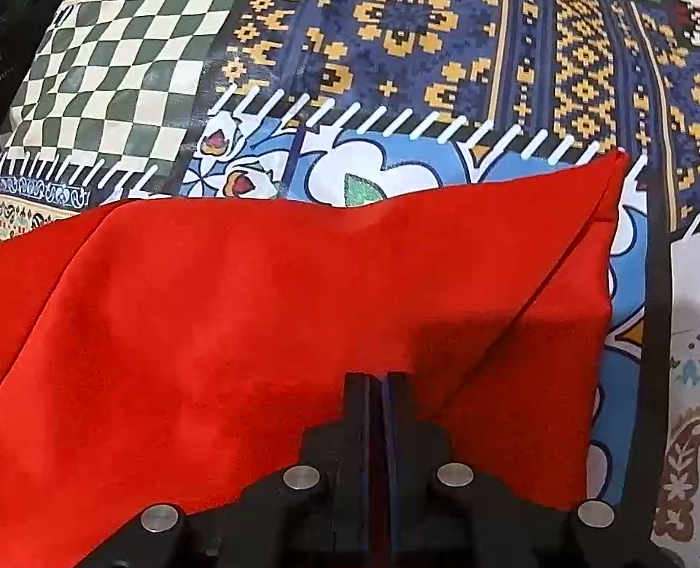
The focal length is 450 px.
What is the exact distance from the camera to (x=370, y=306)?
0.413ft

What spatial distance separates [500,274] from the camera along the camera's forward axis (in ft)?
0.405

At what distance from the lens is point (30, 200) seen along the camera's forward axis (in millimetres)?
180

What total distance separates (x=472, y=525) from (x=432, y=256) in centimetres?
8.1

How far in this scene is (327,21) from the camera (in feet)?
0.528

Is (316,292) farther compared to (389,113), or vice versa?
(389,113)

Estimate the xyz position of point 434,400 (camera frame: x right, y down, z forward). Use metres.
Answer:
(0.022, 0.031, 0.115)

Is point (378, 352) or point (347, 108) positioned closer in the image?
point (378, 352)

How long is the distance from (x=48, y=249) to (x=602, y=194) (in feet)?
0.664

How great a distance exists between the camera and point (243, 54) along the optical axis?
0.162m

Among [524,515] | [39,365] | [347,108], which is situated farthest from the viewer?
[347,108]

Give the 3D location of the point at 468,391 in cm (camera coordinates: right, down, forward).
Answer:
(3.1, 2.9, 11.4)

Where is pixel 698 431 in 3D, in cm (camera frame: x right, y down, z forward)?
(8.0, 3.5, 7.6)

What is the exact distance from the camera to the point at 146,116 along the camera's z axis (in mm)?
166

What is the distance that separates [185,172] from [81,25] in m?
0.127

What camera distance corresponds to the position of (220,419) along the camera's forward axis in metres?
0.121

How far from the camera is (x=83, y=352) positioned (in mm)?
130

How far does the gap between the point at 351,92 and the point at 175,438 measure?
13.5 centimetres

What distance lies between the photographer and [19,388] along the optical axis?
127mm

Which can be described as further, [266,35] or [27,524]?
[266,35]

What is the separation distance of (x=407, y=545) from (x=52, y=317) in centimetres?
13.7

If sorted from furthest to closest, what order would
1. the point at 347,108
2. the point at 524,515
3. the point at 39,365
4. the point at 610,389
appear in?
the point at 347,108, the point at 39,365, the point at 610,389, the point at 524,515

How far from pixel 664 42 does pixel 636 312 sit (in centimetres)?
14.7
